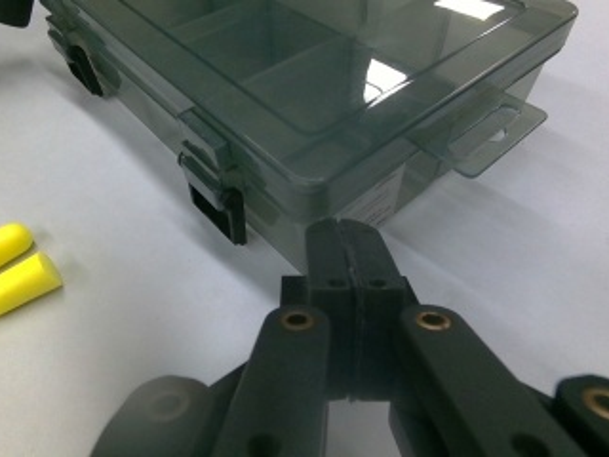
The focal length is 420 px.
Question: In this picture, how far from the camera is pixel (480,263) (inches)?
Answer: about 5.3 in

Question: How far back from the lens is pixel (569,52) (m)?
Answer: about 0.211 m

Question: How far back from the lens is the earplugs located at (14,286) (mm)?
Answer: about 124 mm

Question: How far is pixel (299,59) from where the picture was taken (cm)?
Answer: about 13.7 cm

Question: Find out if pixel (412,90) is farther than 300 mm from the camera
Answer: no

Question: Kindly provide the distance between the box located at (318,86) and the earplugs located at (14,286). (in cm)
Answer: about 11.1 cm

